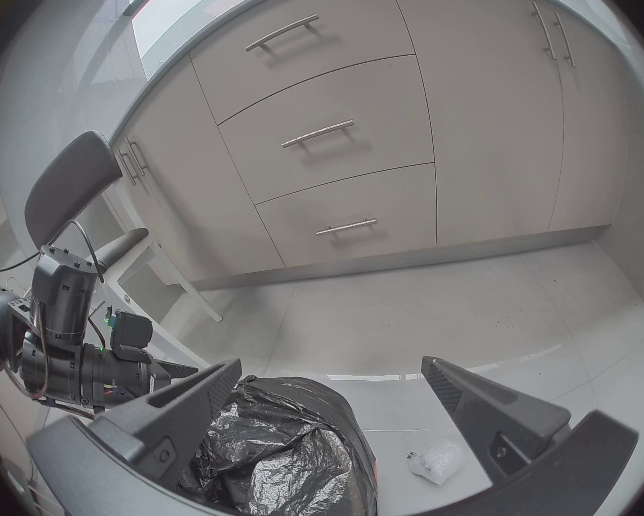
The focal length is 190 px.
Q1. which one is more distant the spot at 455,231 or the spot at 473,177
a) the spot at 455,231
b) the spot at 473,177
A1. a

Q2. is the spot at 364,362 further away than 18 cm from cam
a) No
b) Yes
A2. b

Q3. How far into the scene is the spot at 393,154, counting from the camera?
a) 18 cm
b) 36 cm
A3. b

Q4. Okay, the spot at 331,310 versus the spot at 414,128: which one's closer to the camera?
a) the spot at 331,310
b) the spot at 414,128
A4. b

